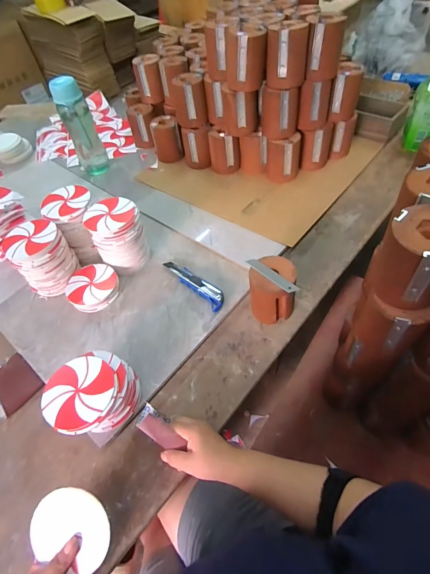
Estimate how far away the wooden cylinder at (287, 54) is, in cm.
65.4
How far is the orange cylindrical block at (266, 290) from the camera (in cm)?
55.9
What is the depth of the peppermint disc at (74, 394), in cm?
45.0
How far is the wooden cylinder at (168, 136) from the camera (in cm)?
90.6
